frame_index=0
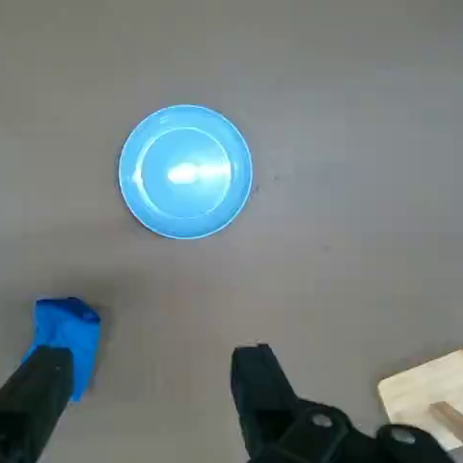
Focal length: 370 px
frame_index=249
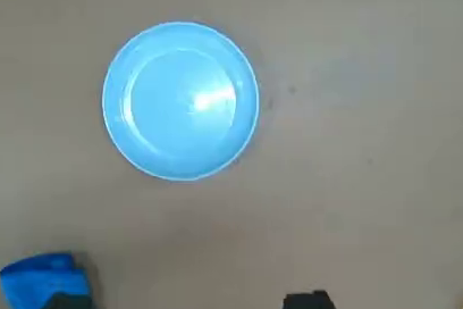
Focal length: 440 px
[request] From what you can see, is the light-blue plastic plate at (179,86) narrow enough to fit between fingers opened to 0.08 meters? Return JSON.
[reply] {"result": false}
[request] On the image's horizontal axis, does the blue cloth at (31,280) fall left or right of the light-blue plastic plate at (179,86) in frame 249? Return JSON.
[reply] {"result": "left"}
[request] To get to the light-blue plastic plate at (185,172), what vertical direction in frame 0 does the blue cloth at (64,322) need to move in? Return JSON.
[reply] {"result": "up"}
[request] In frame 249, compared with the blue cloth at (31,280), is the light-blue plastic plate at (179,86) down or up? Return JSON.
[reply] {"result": "up"}
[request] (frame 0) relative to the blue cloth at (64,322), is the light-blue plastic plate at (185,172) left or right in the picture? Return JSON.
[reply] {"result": "right"}
